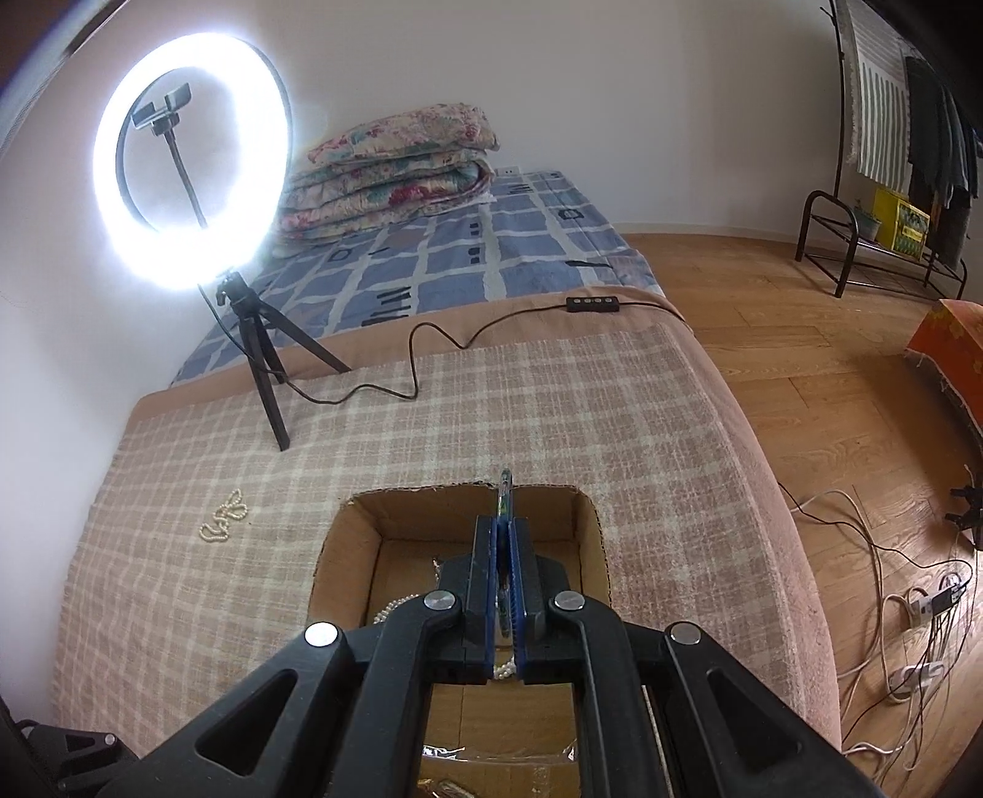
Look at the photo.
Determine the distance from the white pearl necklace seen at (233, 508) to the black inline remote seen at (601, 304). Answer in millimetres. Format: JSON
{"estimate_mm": 505}
